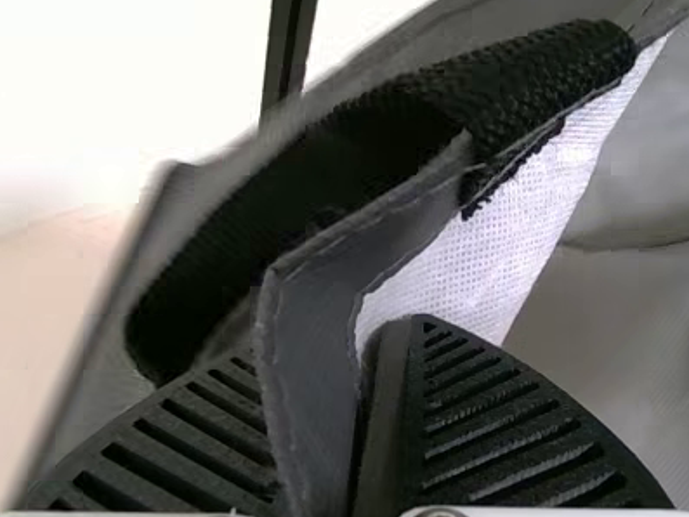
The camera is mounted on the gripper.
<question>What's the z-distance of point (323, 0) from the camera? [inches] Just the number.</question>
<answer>21.6</answer>
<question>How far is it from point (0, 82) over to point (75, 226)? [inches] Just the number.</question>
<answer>5.8</answer>
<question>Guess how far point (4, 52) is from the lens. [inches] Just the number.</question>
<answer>17.1</answer>
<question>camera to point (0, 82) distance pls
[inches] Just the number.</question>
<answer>17.8</answer>
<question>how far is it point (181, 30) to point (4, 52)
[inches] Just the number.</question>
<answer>4.5</answer>
